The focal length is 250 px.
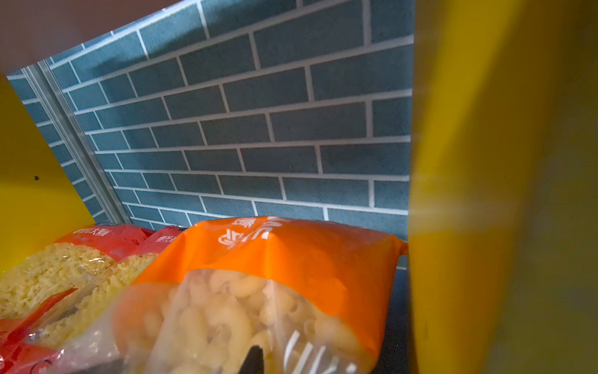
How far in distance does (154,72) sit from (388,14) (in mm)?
331

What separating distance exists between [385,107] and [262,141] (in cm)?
16.4

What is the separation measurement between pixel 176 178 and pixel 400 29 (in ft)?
1.371

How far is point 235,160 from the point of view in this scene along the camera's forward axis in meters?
0.393

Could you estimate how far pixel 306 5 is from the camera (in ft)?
0.872

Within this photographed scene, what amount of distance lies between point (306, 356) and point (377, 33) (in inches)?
10.22

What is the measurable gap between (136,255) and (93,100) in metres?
0.379

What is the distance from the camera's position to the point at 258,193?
404mm

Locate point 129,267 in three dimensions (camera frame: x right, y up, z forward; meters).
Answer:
(-0.184, -0.082, 0.260)

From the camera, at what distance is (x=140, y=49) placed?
382mm

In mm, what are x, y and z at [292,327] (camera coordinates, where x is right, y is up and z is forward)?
(-2, -48, 88)

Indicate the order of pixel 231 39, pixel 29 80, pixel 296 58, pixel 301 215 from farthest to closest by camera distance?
1. pixel 29 80
2. pixel 301 215
3. pixel 231 39
4. pixel 296 58

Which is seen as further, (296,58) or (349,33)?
(296,58)

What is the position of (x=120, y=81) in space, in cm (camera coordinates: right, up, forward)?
(-30.1, 16.4, 42.9)

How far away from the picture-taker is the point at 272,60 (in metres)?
0.304

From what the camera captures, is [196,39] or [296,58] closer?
[296,58]

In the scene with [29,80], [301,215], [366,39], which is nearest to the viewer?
[366,39]

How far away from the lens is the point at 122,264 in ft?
0.882

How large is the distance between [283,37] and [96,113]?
446mm

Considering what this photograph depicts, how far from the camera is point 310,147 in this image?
329 millimetres

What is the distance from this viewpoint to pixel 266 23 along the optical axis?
28.9 cm

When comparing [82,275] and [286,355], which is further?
[82,275]

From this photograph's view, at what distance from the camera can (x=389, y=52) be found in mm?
253
